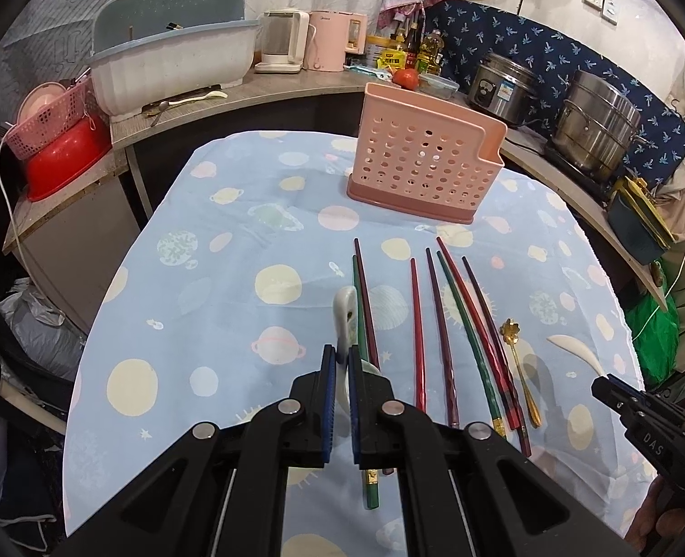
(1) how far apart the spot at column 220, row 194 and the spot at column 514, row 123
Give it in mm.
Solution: 1051mm
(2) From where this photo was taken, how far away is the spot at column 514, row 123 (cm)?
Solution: 79.4cm
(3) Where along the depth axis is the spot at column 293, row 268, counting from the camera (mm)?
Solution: 277mm
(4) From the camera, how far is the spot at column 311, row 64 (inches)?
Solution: 28.2in
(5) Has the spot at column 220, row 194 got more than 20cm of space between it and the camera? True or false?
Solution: True
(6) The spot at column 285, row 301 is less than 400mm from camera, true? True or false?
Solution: True
